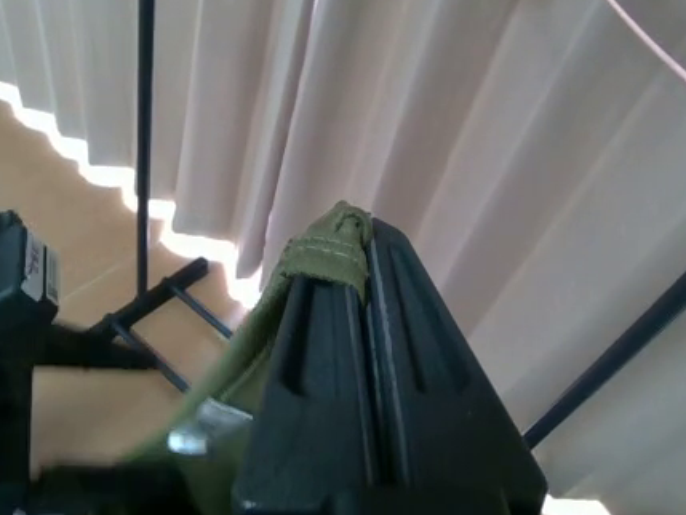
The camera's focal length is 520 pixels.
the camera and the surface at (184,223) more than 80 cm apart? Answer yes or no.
Yes.

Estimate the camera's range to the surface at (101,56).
About 107.4 cm.

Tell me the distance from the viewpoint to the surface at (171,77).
About 99.3 cm.

